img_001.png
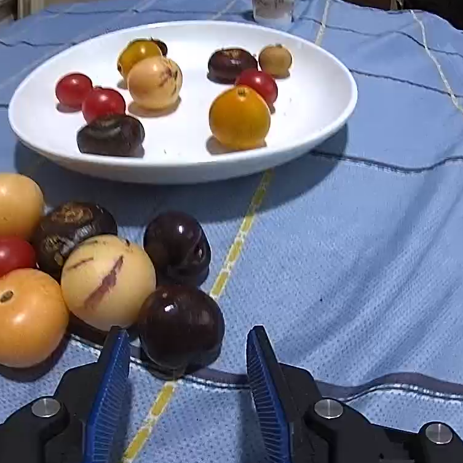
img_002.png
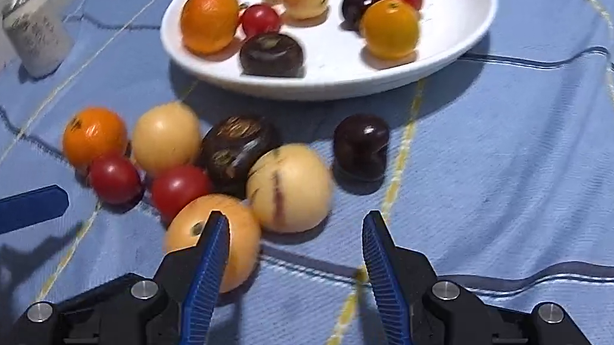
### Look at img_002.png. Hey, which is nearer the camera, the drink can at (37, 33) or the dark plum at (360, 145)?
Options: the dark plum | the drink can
the dark plum

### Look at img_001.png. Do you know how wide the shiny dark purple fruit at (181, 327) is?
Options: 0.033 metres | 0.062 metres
0.033 metres

